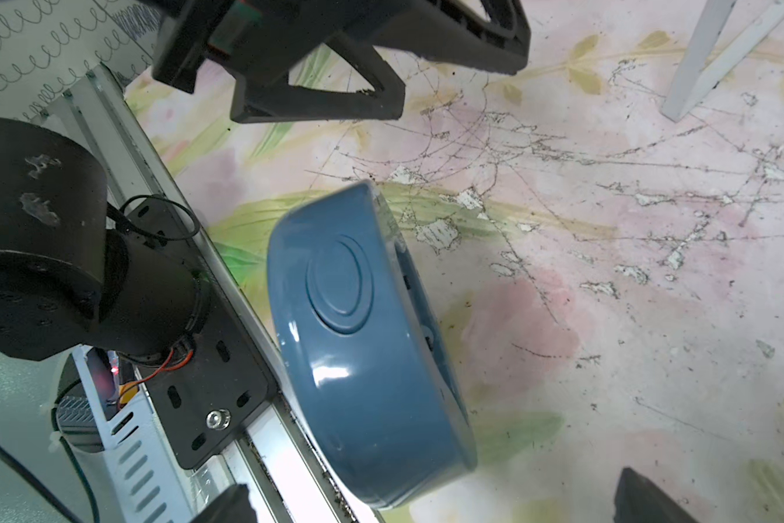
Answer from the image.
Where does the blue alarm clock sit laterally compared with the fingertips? Left 2.1 cm
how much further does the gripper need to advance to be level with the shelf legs 15.7 cm
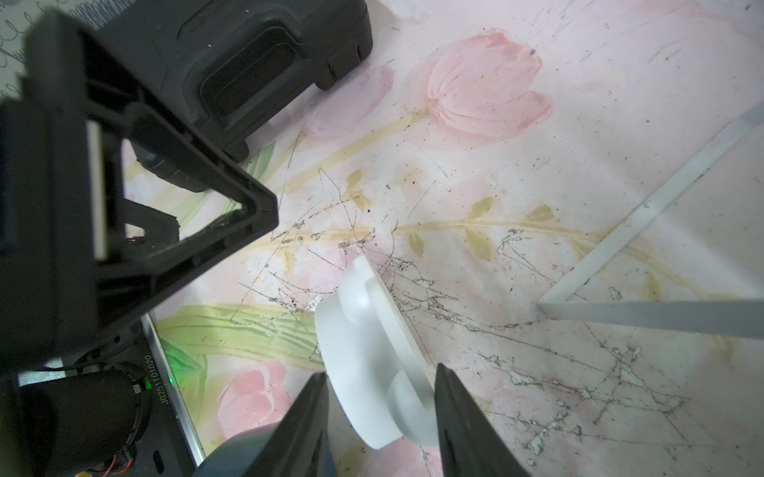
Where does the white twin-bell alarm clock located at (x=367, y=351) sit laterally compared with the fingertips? Left 0.6 cm
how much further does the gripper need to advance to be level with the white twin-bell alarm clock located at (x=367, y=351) 2.3 cm
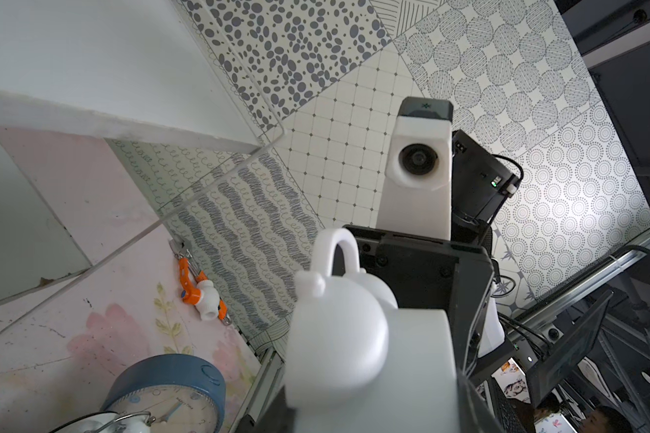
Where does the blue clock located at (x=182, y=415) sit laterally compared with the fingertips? Left 21.9 cm
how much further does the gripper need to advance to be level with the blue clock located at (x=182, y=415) 17.9 cm
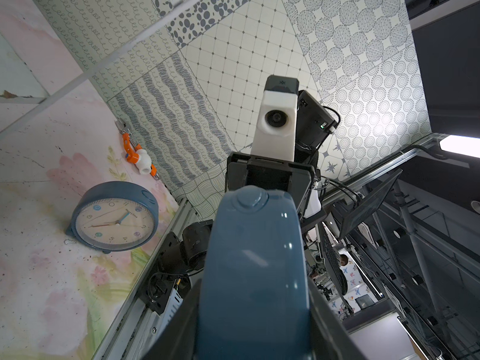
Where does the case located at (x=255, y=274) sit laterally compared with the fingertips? Right 0.1 cm
